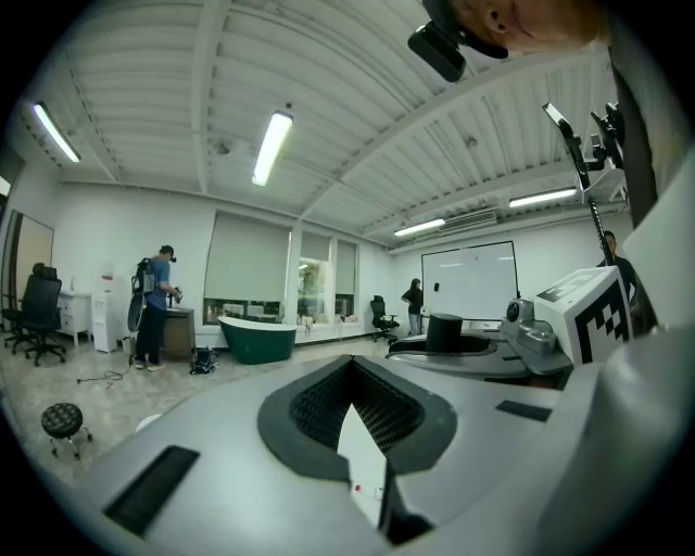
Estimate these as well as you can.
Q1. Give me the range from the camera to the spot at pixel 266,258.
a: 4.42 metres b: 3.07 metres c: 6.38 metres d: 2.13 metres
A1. b: 3.07 metres

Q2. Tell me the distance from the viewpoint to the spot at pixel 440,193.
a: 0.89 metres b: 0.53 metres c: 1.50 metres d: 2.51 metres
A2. d: 2.51 metres

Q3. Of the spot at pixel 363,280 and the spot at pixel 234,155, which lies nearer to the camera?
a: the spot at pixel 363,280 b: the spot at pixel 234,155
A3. b: the spot at pixel 234,155

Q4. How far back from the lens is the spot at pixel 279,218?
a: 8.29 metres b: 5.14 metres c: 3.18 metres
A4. c: 3.18 metres

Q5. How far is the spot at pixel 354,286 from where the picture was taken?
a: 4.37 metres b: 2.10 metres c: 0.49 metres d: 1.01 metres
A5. a: 4.37 metres

